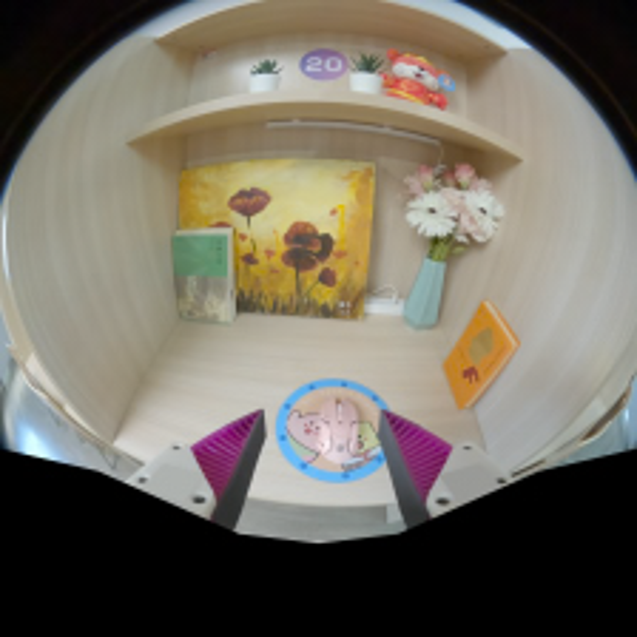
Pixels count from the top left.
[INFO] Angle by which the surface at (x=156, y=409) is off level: 0°
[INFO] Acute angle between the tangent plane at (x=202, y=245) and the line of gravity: 14°
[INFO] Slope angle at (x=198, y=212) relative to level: 78°
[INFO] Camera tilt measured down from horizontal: 38°
